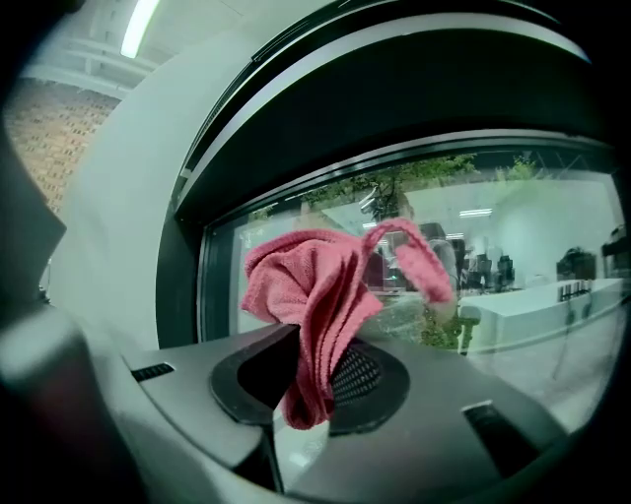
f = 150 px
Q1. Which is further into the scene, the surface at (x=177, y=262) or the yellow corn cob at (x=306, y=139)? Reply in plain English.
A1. This photo doesn't show any yellow corn cob.

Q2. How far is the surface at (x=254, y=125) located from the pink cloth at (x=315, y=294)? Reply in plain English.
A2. ~138 millimetres

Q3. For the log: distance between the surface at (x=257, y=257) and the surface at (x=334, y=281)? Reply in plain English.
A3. 60 millimetres

